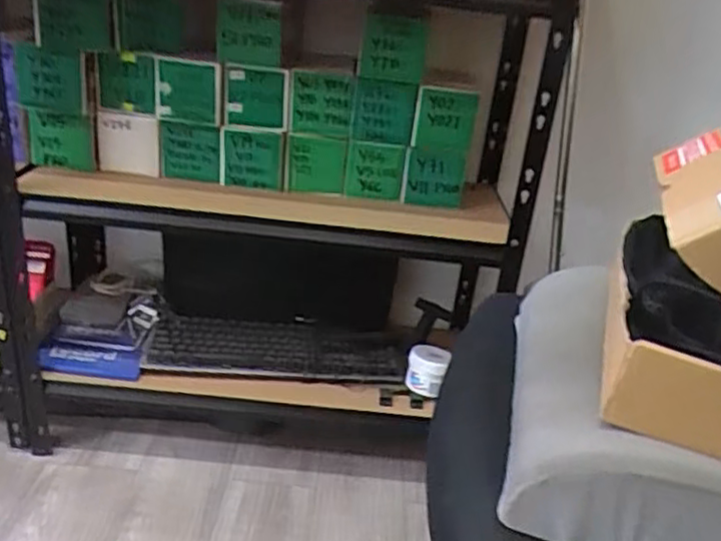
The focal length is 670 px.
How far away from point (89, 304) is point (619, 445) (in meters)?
0.978

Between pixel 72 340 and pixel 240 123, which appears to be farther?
pixel 72 340

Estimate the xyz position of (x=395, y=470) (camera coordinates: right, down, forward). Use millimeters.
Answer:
(63, 361, 1212)

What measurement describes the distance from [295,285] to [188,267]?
0.571ft

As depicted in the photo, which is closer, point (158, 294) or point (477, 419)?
point (477, 419)

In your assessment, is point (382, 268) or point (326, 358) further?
point (326, 358)

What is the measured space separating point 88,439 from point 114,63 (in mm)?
660

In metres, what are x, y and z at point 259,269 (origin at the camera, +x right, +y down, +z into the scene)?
(-0.157, -0.001, 1.052)

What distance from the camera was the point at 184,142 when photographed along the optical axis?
0.957 meters

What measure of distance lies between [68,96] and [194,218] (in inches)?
8.91

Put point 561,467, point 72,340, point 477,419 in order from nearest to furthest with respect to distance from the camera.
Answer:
1. point 561,467
2. point 477,419
3. point 72,340

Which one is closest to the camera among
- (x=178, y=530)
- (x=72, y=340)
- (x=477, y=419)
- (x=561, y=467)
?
(x=561, y=467)

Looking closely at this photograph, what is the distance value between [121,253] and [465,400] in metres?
0.698

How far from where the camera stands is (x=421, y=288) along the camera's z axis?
1.100 meters

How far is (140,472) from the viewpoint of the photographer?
1096mm

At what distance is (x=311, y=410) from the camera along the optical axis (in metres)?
1.088

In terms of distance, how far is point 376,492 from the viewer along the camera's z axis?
45.04 inches

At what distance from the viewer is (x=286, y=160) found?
3.289 feet

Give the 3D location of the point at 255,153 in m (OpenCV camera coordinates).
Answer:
(-0.152, -0.169, 0.978)

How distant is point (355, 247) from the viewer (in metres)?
0.966

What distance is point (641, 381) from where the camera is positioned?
470 millimetres

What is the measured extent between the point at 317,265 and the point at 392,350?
0.789ft

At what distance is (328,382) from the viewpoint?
1.149 metres
